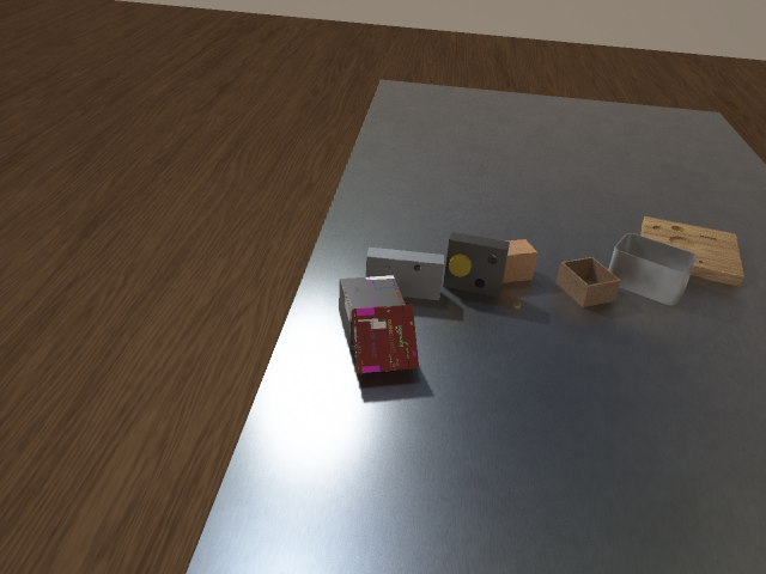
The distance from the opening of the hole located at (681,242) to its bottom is 0.5 cm.
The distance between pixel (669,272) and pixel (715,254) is 18.2 cm.
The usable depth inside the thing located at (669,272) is 5.7 cm.
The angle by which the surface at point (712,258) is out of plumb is 90°.
